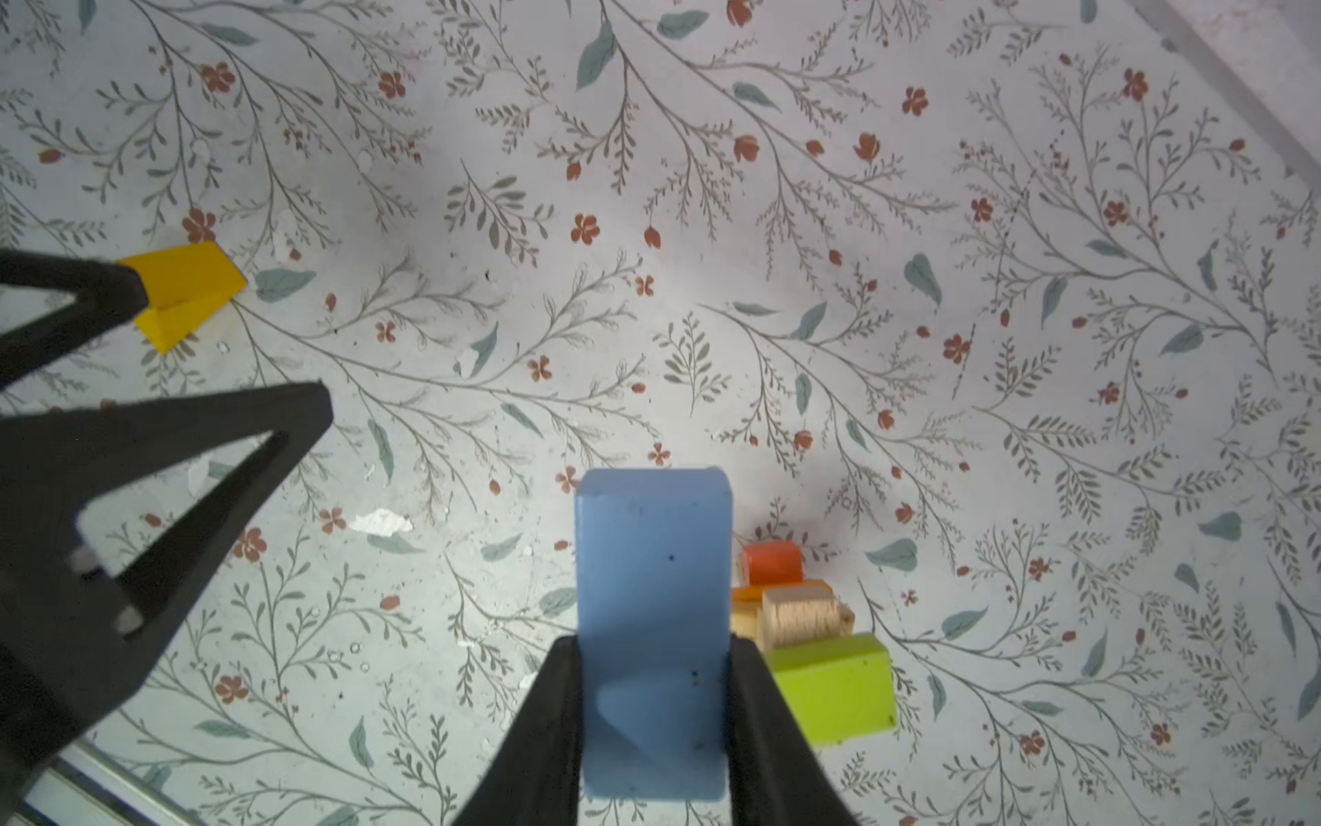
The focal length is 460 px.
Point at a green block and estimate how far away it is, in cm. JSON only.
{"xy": [832, 675], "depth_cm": 17.4}
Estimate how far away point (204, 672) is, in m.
0.257
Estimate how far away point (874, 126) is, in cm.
27.9
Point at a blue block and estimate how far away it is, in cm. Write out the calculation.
Pixel: (653, 517)
Edges: (578, 634), (728, 634)
Size in the image = 728 − 578 = 150 px
True size ≈ 2.8 cm
Distance = focal length × true size / size in the image = 460 × 2.8 / 150 = 8.6 cm
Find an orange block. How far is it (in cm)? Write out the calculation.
Pixel: (772, 560)
Edges: (743, 564), (801, 561)
Size in the image = √((801 − 743)² + (564 − 561)²) = 58 px
True size ≈ 3.2 cm
Distance = focal length × true size / size in the image = 460 × 3.2 / 58 = 25.4 cm
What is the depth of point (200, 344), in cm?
25.3
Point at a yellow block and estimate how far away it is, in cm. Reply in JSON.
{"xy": [190, 277], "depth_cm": 23.8}
